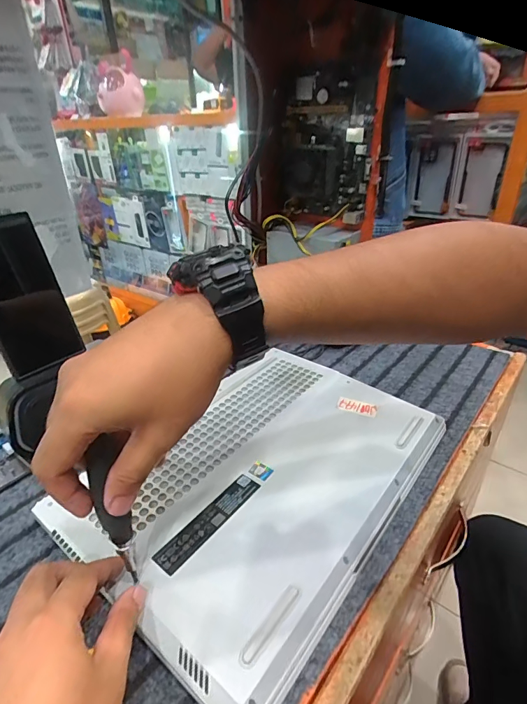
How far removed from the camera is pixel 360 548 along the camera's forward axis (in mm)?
332

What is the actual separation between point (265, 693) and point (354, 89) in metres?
0.681

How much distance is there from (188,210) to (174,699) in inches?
61.16

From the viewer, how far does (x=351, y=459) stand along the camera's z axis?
40.8cm

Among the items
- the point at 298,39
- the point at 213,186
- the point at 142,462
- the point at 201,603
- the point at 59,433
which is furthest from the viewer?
the point at 213,186

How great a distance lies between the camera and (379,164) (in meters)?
0.619

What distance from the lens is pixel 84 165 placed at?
184.3cm

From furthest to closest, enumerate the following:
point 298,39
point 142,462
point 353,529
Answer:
point 298,39, point 353,529, point 142,462

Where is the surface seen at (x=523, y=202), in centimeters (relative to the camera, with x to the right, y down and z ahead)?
(79.1, -45.5, 122.5)

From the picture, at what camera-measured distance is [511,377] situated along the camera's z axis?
0.575m

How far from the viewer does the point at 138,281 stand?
81.10 inches

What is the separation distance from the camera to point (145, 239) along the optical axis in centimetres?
185.6

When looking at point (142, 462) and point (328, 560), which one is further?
point (328, 560)

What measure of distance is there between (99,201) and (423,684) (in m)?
2.105

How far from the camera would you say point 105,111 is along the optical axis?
159.6 cm

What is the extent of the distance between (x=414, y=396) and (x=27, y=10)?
7.068 feet

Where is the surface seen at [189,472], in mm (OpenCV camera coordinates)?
(-72, 117, 391)

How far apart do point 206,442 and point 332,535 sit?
0.160 meters

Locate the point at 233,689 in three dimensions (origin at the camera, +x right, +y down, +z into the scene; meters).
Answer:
(-0.019, 0.206, 0.245)

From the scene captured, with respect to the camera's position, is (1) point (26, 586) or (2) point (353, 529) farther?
(2) point (353, 529)

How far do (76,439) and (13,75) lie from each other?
401mm

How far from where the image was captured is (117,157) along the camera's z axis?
66.48 inches

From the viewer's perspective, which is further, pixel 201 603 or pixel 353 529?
pixel 353 529
